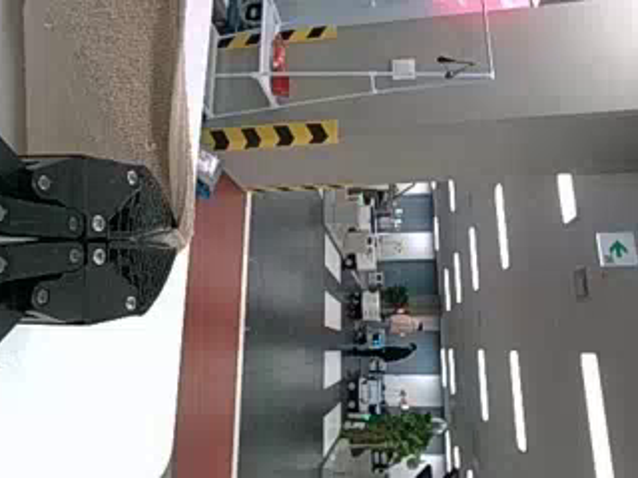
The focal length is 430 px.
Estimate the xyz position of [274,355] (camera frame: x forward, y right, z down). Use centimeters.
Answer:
(399.1, -41.4, 107.5)

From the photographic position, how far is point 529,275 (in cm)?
527.4

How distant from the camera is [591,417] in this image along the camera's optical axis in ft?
11.640

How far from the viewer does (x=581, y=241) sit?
12.249 ft

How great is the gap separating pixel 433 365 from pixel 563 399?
30.277 ft

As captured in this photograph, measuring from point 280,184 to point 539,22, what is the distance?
179.0cm

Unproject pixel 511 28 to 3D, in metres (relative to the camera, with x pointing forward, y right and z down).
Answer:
(2.272, 1.019, -1.116)

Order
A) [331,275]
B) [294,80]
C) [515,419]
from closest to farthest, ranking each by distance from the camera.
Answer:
[294,80] < [515,419] < [331,275]

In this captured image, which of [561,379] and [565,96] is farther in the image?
[561,379]

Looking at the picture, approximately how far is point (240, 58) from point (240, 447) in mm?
2631

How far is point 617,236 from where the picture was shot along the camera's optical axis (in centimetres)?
280.0

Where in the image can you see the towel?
(104, 88)

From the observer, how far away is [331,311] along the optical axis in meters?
7.505

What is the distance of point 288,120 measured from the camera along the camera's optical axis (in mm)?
2396

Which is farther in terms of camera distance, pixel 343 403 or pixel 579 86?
pixel 343 403

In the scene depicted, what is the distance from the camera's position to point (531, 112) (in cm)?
214.4

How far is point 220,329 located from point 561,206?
342.8 centimetres

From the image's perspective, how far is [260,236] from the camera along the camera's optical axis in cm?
370.8
